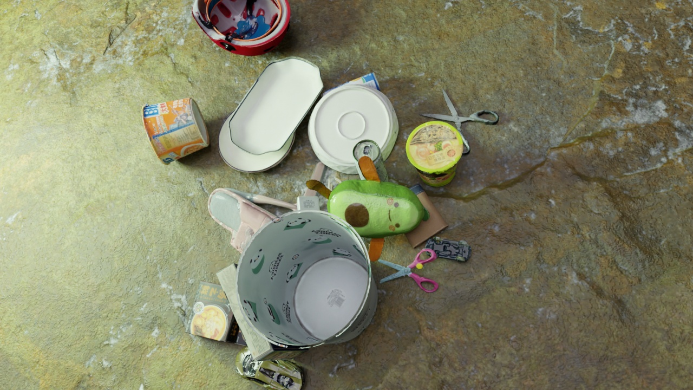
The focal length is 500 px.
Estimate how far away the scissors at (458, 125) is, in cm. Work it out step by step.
Edge pixels: (422, 113), (466, 153)
True size parallel to the image plane ≈ 13.4 cm
Size in pixels = √((466 - 422)² + (153 - 113)²) = 59 px
Distance from the camera = focal length × true size / size in pixels = 500 × 13.4 / 59 = 113.6 cm
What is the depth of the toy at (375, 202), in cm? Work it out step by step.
Edge pixels: (308, 180), (377, 260)
True size parallel to the image plane ≈ 21.1 cm
Size in pixels = √((377 - 308)² + (260 - 180)²) = 106 px
Distance from the camera = focal length × true size / size in pixels = 500 × 21.1 / 106 = 99.5 cm
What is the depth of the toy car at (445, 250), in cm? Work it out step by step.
Edge pixels: (425, 245), (471, 252)
True size parallel to the image plane ≈ 9.4 cm
Size in pixels = √((471 - 425)² + (252 - 245)²) = 47 px
Distance from the camera = focal length × true size / size in pixels = 500 × 9.4 / 47 = 100.0 cm
